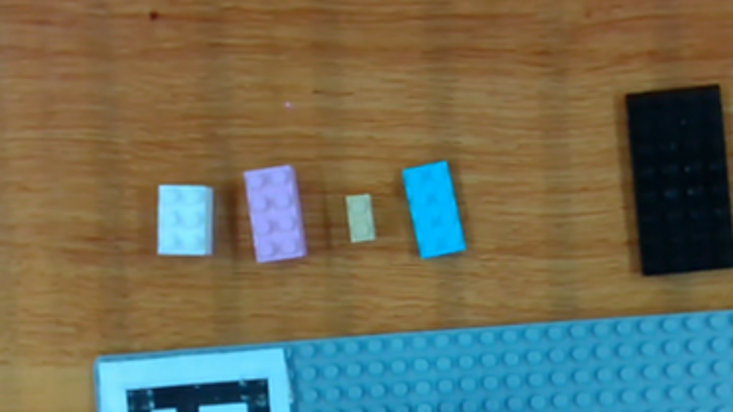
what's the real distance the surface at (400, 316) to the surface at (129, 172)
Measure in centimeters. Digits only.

10.9

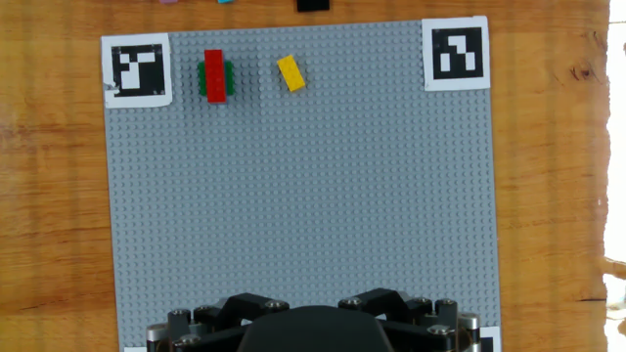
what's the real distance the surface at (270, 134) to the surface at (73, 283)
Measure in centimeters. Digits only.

24.5

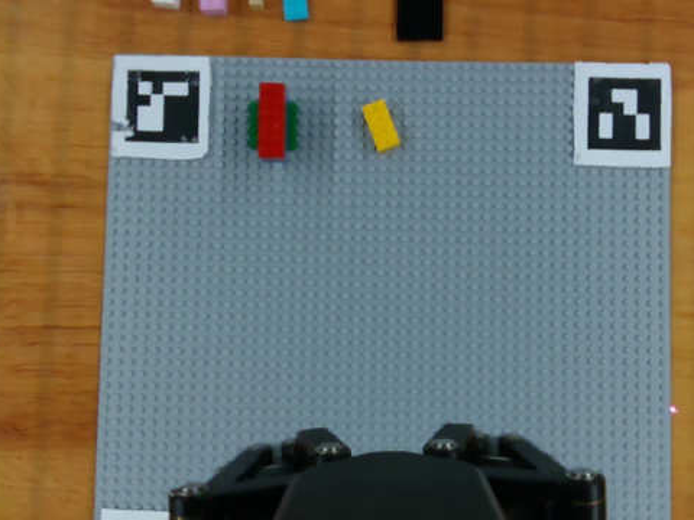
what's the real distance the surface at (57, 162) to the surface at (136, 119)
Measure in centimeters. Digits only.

6.3

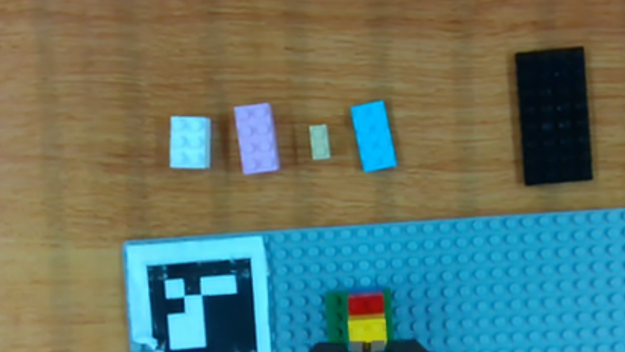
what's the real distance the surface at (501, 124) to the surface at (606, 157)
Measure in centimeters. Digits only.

5.2

